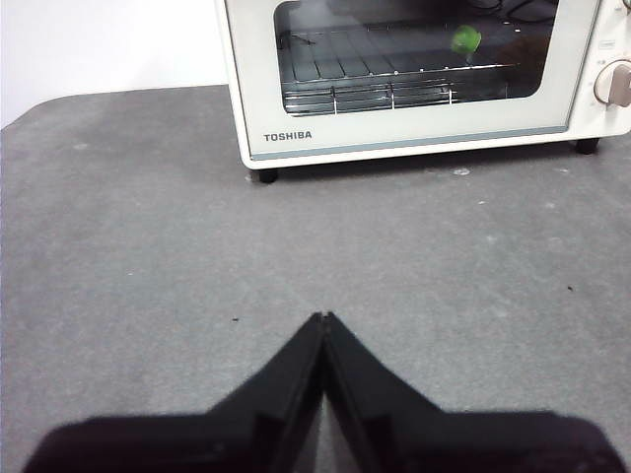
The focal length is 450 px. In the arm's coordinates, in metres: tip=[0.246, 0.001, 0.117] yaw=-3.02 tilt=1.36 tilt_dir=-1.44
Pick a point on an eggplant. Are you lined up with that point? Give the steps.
Eggplant: at (464, 38)
Spot straight below the gripper: below the picture
Gap right in the picture ≈ 0.115 m
Gap up in the picture ≈ 0.307 m
Picture right, in the arm's axes = (cos(yaw), sin(yaw)) = (cos(-3.02), sin(-3.02)) = (-0.993, -0.121)
Picture up, in the arm's axes = (-sin(yaw), cos(yaw)) = (0.121, -0.993)
Move = gap right × picture right + gap up × picture up = 0.115 × (-0.993, -0.121) + 0.307 × (0.121, -0.993) = (-0.077, -0.319) m
New position = tip + move = (0.246, 0.001) + (-0.077, -0.319) = (0.169, -0.318) m
Distance to move = √((-0.077)² + (-0.319)²) = 0.328 m
Lined up (within 0.02 m)? 0.328 ≥ 0.02, so no
